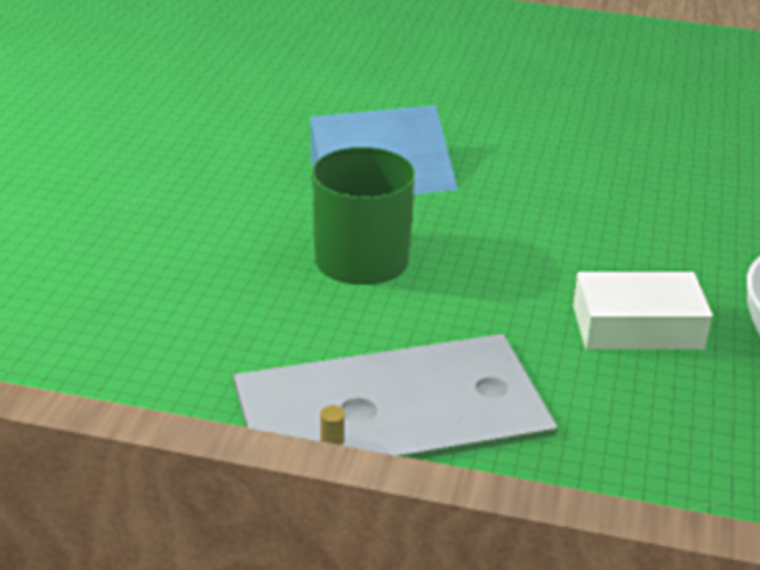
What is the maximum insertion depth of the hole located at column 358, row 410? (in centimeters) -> 0.6
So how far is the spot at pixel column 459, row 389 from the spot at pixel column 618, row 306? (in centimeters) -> 14.8
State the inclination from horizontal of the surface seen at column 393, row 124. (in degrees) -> 30
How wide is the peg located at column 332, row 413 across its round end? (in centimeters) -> 1.7
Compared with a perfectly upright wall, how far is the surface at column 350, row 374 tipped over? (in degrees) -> 90
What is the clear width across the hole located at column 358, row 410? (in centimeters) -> 2.7
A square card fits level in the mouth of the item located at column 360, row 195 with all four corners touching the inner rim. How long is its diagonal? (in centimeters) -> 8.1
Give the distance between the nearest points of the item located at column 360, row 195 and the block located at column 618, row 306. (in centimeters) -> 14.3
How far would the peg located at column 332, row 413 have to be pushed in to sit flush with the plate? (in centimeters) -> 2.4
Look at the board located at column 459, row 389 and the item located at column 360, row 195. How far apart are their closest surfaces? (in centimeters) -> 9.8
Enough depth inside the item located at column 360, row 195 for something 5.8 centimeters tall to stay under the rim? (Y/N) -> Y
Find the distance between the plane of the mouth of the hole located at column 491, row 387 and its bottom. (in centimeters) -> 0.5
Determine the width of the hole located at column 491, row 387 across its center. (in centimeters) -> 2.4
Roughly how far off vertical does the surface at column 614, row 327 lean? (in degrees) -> 1
